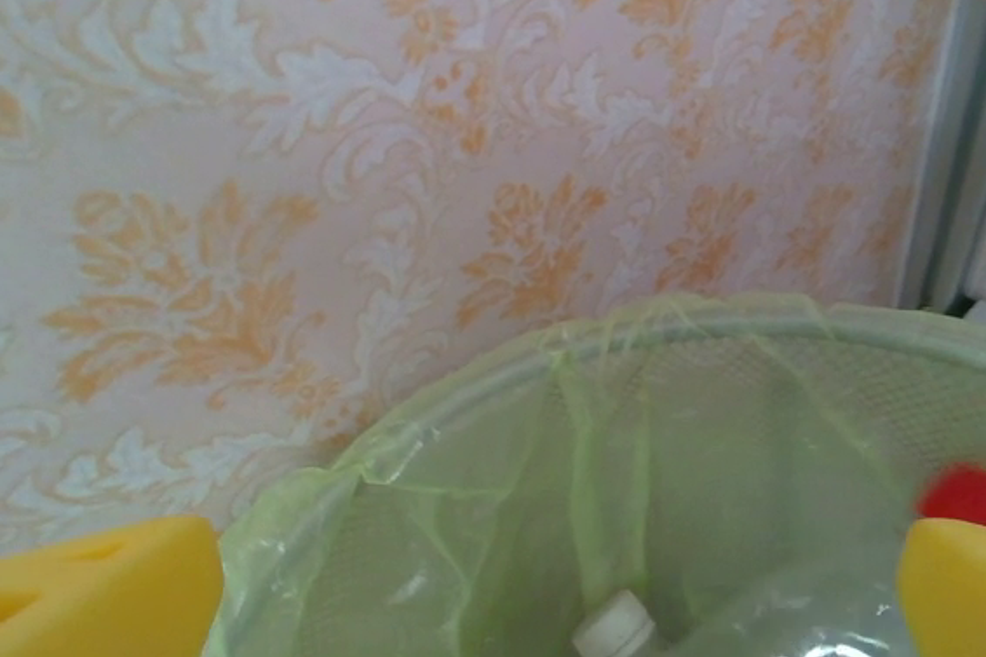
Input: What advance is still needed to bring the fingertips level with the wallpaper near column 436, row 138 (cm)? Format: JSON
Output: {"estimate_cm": 9.2}
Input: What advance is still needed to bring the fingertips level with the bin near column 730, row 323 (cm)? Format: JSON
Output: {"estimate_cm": 8.4}
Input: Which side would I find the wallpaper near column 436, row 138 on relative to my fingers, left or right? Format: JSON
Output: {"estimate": "left"}
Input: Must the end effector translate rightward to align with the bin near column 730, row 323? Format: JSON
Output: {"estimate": true}
